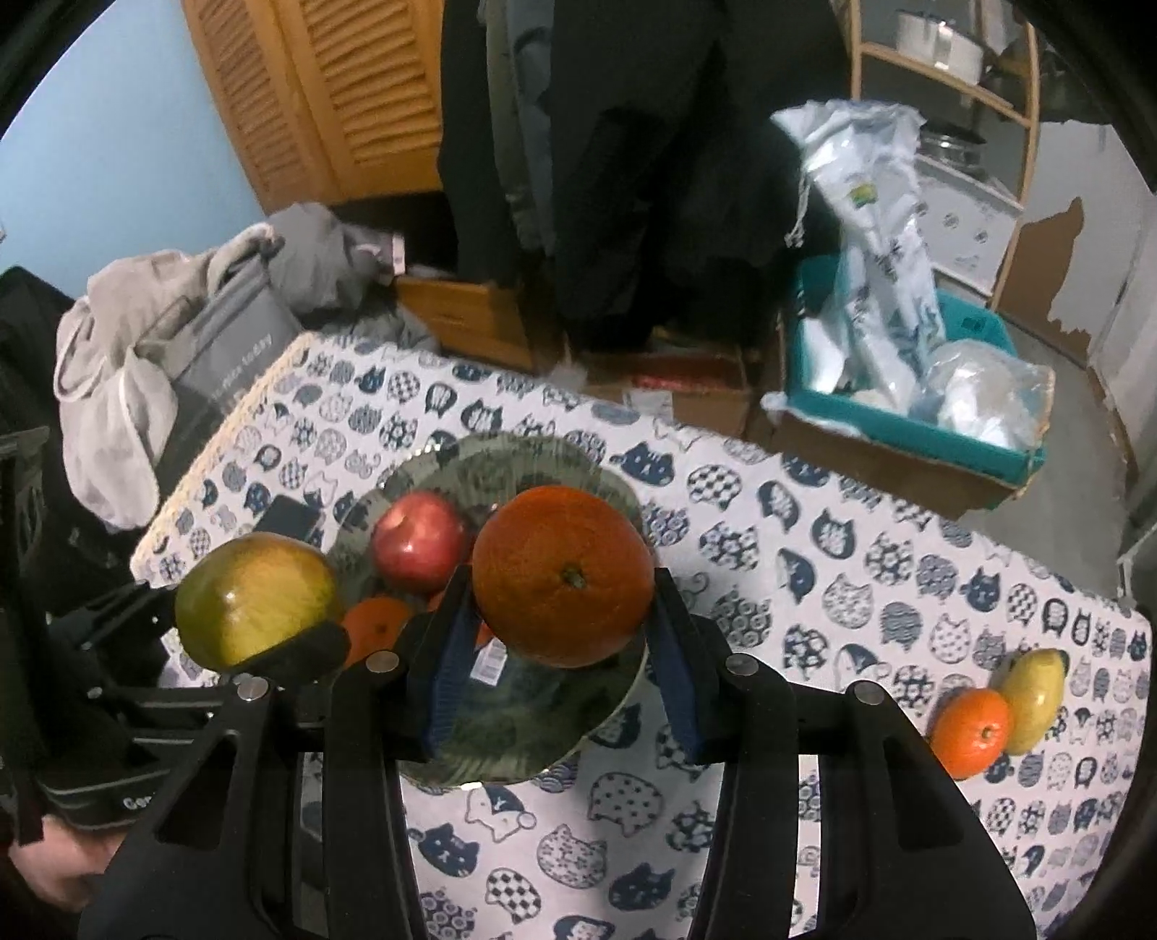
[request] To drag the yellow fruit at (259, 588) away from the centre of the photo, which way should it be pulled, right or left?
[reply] left
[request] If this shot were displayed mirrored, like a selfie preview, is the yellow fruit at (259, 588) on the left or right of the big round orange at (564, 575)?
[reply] right
